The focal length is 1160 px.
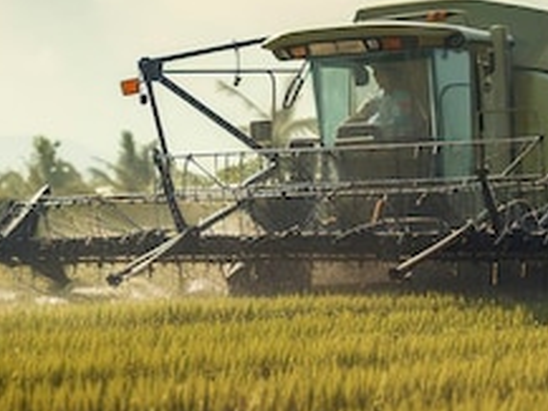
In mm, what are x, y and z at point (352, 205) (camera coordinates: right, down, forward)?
(732, 0, 10766)

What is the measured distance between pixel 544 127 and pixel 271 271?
10.0ft

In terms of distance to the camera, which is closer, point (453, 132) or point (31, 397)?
point (31, 397)

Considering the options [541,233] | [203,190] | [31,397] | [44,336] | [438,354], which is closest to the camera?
[31,397]

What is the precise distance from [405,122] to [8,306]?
12.9 feet

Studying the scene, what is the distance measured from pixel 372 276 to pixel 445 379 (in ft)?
18.0

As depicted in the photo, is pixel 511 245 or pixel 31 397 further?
pixel 511 245

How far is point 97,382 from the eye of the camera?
18.9 ft

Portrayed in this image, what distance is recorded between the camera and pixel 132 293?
12.9m

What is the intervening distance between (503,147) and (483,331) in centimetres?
398

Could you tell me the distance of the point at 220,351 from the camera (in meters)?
6.55

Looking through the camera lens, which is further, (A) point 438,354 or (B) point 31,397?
(A) point 438,354

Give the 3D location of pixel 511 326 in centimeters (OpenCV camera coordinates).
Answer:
(159, 81, 764)

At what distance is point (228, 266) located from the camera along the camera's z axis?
12.0m

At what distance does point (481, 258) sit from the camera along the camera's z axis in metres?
9.58

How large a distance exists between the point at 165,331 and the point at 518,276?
390 cm

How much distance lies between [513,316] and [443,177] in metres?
2.44

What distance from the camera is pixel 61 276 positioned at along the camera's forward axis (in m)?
12.2

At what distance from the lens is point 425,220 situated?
33.4 feet

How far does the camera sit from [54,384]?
5752 mm

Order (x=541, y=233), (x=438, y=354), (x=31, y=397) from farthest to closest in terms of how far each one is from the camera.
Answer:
(x=541, y=233) > (x=438, y=354) > (x=31, y=397)

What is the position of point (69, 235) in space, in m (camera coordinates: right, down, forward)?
(-2.12, 0.32, 12.46)

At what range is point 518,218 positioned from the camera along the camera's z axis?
9.48 metres
